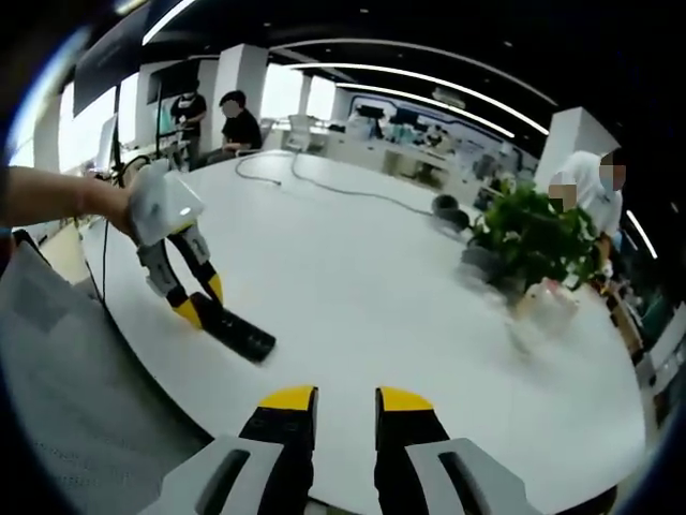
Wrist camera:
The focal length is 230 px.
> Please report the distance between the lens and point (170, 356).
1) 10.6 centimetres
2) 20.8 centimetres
2) 20.8 centimetres
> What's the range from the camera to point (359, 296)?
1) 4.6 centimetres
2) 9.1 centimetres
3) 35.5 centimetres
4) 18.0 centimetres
3) 35.5 centimetres
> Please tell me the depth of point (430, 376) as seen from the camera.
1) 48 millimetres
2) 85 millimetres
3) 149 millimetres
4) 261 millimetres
4) 261 millimetres
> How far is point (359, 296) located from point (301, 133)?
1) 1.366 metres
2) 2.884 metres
2) 2.884 metres
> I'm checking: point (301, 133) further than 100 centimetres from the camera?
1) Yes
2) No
1) Yes
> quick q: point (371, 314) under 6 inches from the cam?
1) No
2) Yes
1) No
